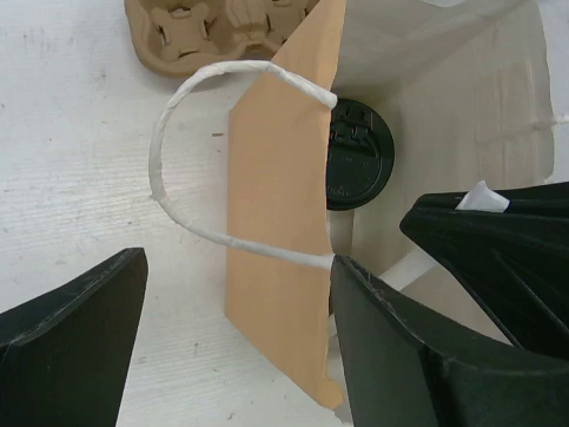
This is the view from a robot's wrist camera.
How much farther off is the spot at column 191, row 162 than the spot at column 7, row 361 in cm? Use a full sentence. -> Depth-wise, the spot at column 191, row 162 exceeds the spot at column 7, row 361 by 39.1 cm.
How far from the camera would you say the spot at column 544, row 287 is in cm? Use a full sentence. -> Seen from the camera, the spot at column 544, row 287 lies at a depth of 16.5 cm.
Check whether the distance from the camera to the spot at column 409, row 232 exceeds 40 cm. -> No
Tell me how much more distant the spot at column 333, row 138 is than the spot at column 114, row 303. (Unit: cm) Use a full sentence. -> Behind the spot at column 114, row 303, at a greater camera distance, sits the spot at column 333, row 138, by 24.8 cm.
